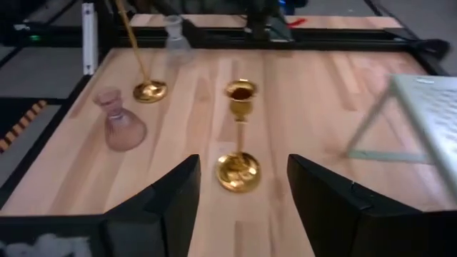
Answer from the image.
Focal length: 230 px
The tall gold candlestick located at (238, 166) lies ahead of the gripper tips, along the gripper axis, by 20.5 centimetres.
